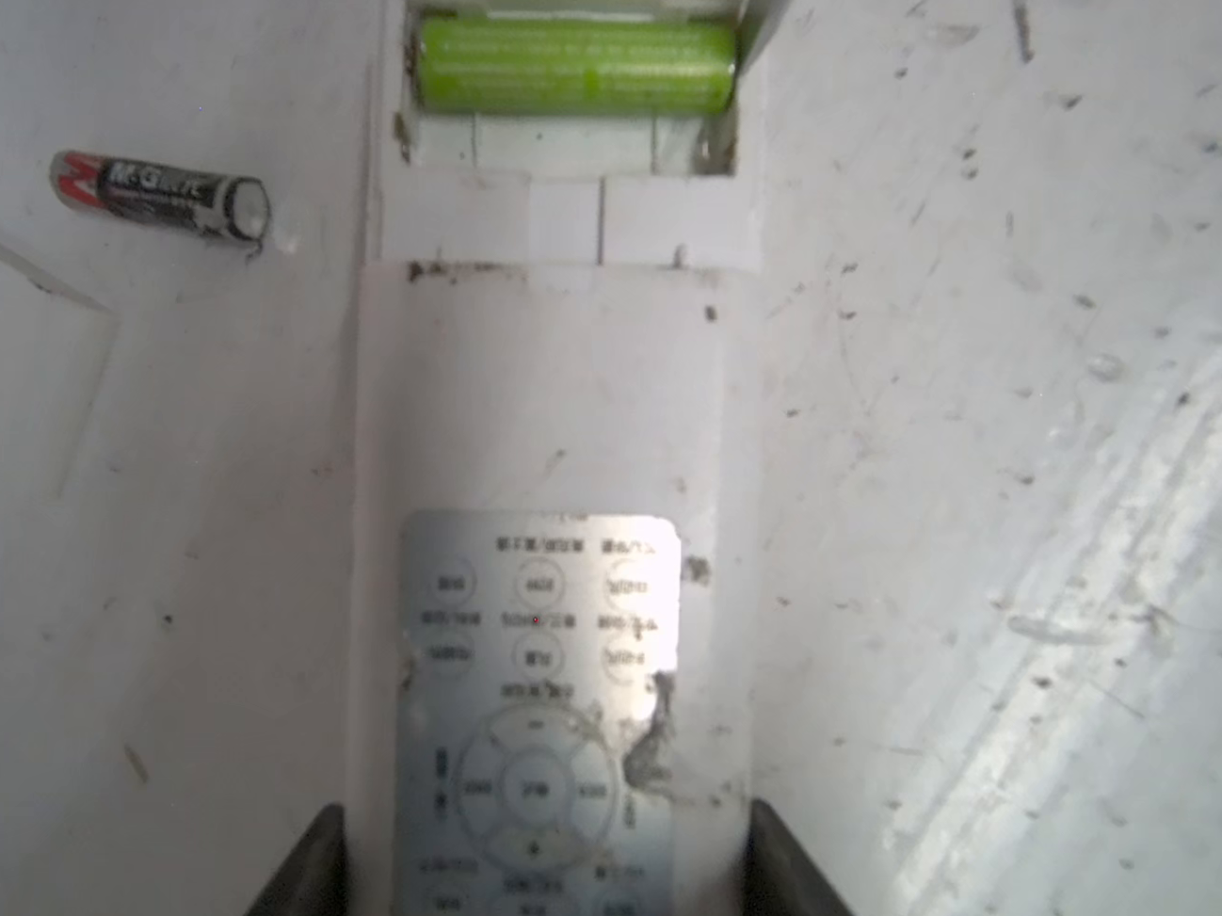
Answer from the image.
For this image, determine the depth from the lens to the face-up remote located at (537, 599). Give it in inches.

3.1

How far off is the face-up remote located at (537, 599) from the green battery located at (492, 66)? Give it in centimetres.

6.5

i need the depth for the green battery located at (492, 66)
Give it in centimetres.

8.4

